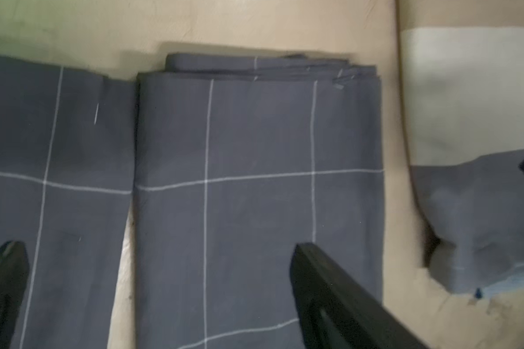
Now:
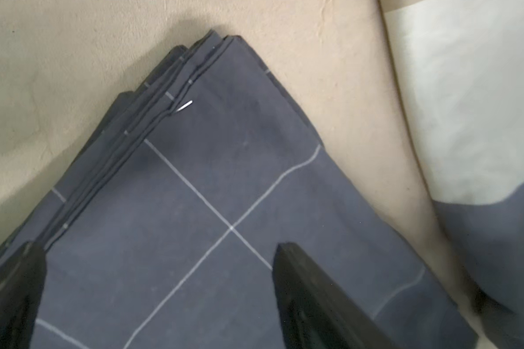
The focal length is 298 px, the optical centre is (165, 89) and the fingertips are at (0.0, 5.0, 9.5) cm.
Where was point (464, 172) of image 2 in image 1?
[435, 145]
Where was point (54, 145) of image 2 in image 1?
[195, 30]
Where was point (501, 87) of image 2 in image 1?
[460, 98]
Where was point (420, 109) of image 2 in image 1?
[413, 94]
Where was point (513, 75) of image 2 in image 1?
[467, 94]
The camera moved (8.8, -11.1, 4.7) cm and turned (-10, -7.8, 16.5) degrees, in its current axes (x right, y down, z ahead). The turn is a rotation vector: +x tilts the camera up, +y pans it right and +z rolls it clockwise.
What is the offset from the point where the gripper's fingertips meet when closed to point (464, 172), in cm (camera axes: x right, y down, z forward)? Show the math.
Same point in image 1: (435, 145)
Lens distortion: small
Without the rotation = (435, 145) rotated by (10, 7.8, -16.5) degrees = (519, 0)
Shift in y = 0 - 172 = -172 px
Pixels from centre = 0 - 89 = -89 px
Depth = (focal length * move down - pixels from centre * move ahead) / shift = (298 * (-11.1) - (-89) * 4.7) / (-172) = (-3307.8 - (-418.3)) / (-172) = -2889.5 / (-172) = 16.8 cm
Right of the camera: about 17.0 cm
Down from the camera: about 4.4 cm
Offset = (right, down, depth) - fingertips = (17.0, 4.4, 16.8) - (0.0, 5.0, 9.5) = (17.0, -0.6, 7.3) cm
Would the fingertips close on that exact spot? no
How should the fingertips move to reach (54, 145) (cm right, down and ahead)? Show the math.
Same point in image 1: (195, 30)
Lens distortion: small
Without the rotation = (195, 30) rotated by (10, 7.8, -16.5) degrees = (212, -41)
Shift in y = -41 - 145 = -186 px
Pixels from centre = -41 - 89 = -130 px
Depth = (focal length * move down - pixels from centre * move ahead) / shift = (298 * (-11.1) - (-130) * 4.7) / (-186) = (-3307.8 - (-611)) / (-186) = -2696.8 / (-186) = 14.5 cm
Right of the camera: about -5.4 cm
Down from the camera: about 2.5 cm
Offset = (right, down, depth) - fingertips = (-5.4, 2.5, 14.5) - (0.0, 5.0, 9.5) = (-5.4, -2.5, 5.0) cm
Would the fingertips close on that exact spot? no
